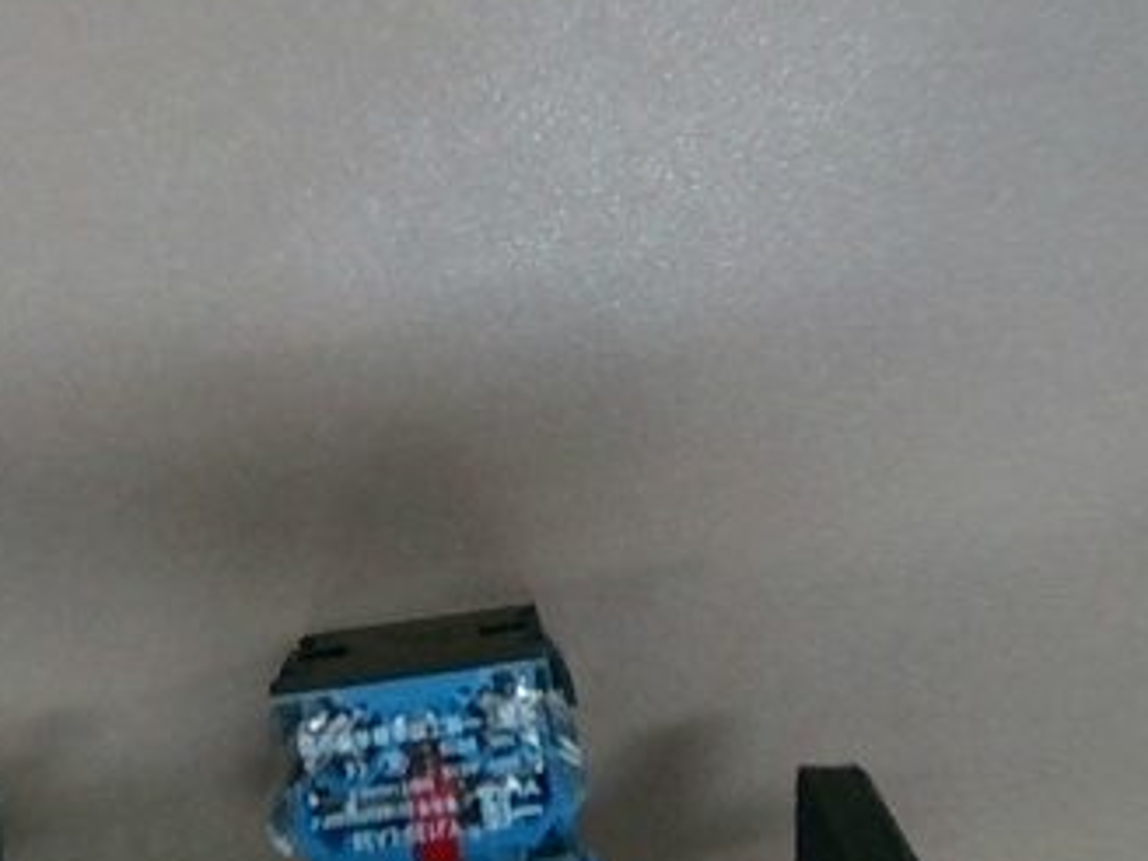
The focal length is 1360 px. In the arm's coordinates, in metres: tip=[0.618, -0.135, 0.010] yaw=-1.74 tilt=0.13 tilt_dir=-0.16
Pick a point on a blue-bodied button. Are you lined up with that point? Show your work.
Blue-bodied button: at (432, 810)
Going straight down, the gripper lands at: (398, 795)
Error right in the picture ≈ 0.004 m
Error up in the picture ≈ 0.000 m
Picture right, in the arm's axes = (cos(yaw), sin(yaw)) = (cos(-1.74), sin(-1.74)) = (-0.168, -0.986)
Picture up, in the arm's axes = (-sin(yaw), cos(yaw)) = (0.986, -0.168)
Move = error right × picture right + error up × picture up = 0.004 × (-0.168, -0.986) + 0.000 × (0.986, -0.168) = (-0.001, -0.004) m
Target = tip + move = (0.618, -0.135) + (-0.001, -0.004) = (0.617, -0.139) m
Distance to move = √((-0.001)² + (-0.004)²) = 0.004 m
Lined up (within 0.02 m)? 0.004 < 0.02, so yes
